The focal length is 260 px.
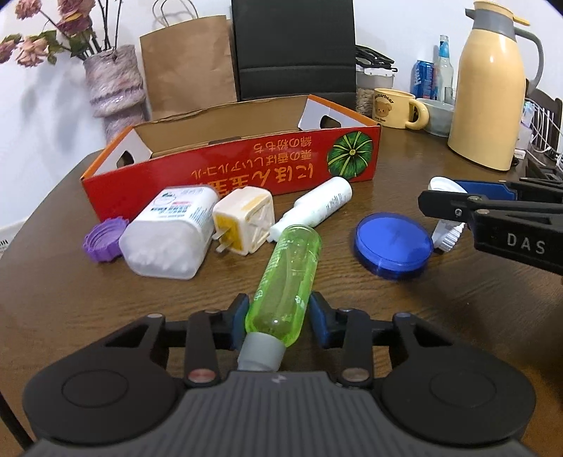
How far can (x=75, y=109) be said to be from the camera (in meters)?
0.489

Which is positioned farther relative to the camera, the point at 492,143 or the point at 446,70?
the point at 446,70

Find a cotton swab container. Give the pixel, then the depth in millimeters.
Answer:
(169, 232), 181 millimeters

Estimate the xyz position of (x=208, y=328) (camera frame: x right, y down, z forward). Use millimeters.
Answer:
(-25, 33, 86)

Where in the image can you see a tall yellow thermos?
(493,95)

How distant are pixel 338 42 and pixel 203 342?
595 mm

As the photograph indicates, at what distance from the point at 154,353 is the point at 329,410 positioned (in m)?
0.056

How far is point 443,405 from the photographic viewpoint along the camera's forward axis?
0.136 feet

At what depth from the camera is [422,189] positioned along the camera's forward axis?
0.292 meters

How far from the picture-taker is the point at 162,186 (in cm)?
24.0

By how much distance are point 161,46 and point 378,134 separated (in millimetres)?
515

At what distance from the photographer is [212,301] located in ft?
0.593

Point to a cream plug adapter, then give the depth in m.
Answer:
[243, 218], 0.193 m

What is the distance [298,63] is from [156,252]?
48.7cm

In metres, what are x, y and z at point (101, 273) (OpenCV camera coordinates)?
(-0.168, 0.037, 0.205)

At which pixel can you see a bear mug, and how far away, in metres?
(394, 107), 0.473 metres

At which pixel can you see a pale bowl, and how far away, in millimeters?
[436, 116], 441 millimeters

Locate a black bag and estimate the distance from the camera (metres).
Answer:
(296, 49), 0.446 metres

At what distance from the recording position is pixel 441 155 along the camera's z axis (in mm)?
386

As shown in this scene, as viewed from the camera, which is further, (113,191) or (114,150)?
(114,150)

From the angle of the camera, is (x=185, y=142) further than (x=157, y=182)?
Yes

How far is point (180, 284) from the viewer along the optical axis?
193mm

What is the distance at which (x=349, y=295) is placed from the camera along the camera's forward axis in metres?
0.178
